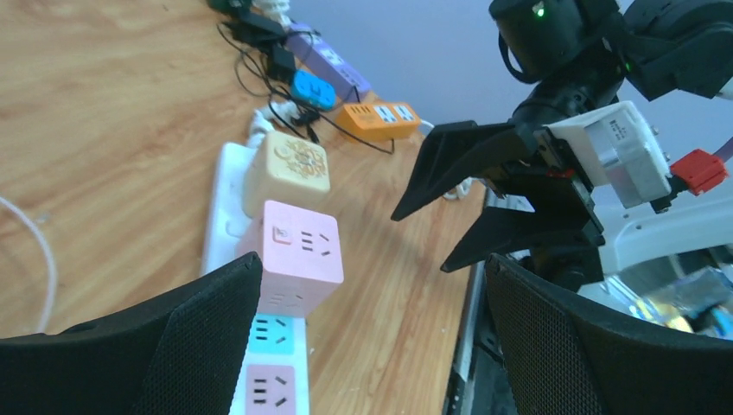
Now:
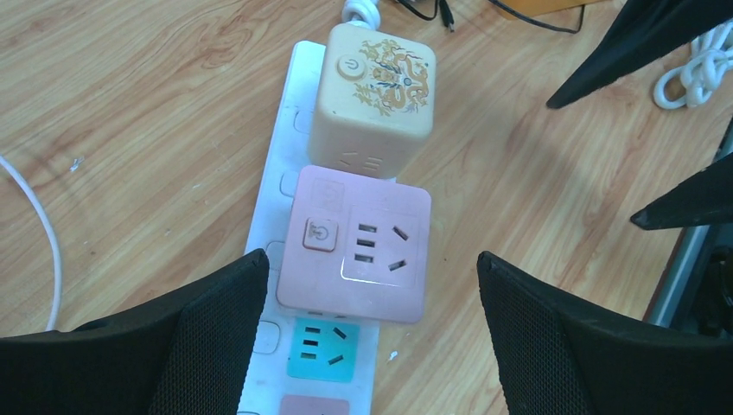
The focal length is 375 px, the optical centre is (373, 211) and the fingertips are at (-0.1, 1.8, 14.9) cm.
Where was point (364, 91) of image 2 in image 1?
[291, 165]
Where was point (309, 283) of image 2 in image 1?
[280, 259]
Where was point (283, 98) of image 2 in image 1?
[220, 176]
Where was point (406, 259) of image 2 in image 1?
[330, 251]
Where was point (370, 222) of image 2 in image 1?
[307, 231]
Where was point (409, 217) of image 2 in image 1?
[327, 229]
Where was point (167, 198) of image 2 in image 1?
[126, 244]
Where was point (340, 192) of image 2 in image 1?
[289, 214]
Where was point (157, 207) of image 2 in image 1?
[118, 251]
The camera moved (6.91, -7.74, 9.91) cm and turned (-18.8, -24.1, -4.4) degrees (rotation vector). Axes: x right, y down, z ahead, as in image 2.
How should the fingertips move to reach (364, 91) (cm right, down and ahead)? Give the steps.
In image 1: (291, 165)
Lens distortion: small
Without the rotation = (291, 165) rotated by (18.8, 24.1, 4.4) degrees = (462, 27)
Parallax in x = 462 - 364 = 98 px
Pixels from centre = 462 - 373 = 89 px
Depth = (focal length * move right - pixels from centre * move ahead) / parallax = (375 * 6.91 - 89 * 9.91) / 98 = (2591.25 - 881.99) / 98 = 1709.26 / 98 = 17.4 cm
Right of the camera = (x - centre x) * depth / focal length = (364 - 373) * 17.4 / 375 = -0.4 cm
Down from the camera = (y - centre y) * depth / focal length = (91 - 211) * 17.4 / 375 = -5.6 cm
Offset = (right, down, depth) - fingertips = (-0.4, -5.6, 17.4) - (-0.1, 1.8, 14.9) = (-0.3, -7.4, 2.5) cm
Would the fingertips close on that exact spot? no
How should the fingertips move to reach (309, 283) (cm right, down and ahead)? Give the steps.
In image 1: (280, 259)
Lens distortion: small
Without the rotation = (280, 259) rotated by (18.8, 24.1, 4.4) degrees = (443, 132)
Parallax in y = 132 - 283 = -151 px
Pixels from centre = 132 - 211 = -79 px
Depth = (focal length * move down - pixels from centre * move ahead) / parallax = (375 * (-7.74) - (-79) * 9.91) / (-151) = (-2902.5 - (-782.89)) / (-151) = -2119.61 / (-151) = 14.0 cm
Right of the camera = (x - centre x) * depth / focal length = (309 - 373) * 14.0 / 375 = -2.4 cm
Down from the camera = (y - centre y) * depth / focal length = (283 - 211) * 14.0 / 375 = 2.7 cm
Offset = (right, down, depth) - fingertips = (-2.4, 2.7, 14.0) - (-0.1, 1.8, 14.9) = (-2.3, 0.9, -0.9) cm
Would the fingertips close on that exact spot? maybe
